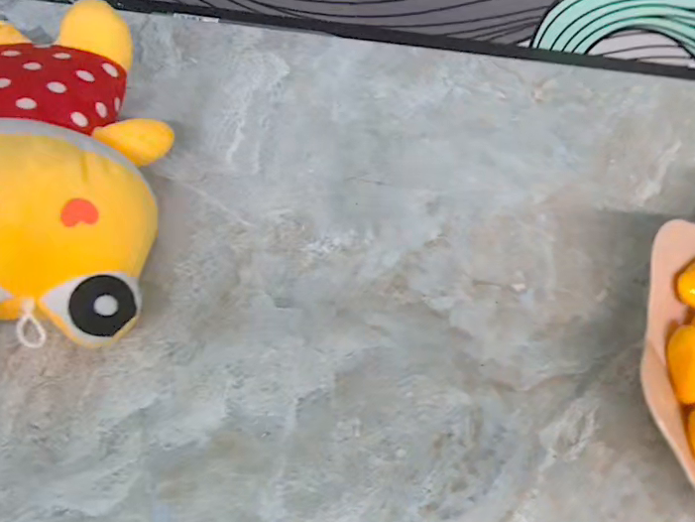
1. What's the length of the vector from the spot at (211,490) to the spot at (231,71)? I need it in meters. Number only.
0.286
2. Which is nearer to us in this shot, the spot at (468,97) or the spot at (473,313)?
spot at (473,313)
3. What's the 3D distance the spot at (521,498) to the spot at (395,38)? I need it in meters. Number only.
0.387
